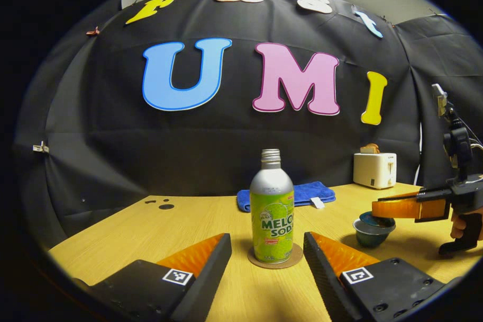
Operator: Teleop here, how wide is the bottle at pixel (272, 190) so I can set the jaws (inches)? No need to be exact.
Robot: about 2 in
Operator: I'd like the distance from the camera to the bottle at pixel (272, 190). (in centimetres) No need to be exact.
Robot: about 20 cm
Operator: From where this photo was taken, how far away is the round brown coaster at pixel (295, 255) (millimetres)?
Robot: about 228 mm
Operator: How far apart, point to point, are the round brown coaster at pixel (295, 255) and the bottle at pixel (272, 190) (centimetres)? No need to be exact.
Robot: about 14 cm
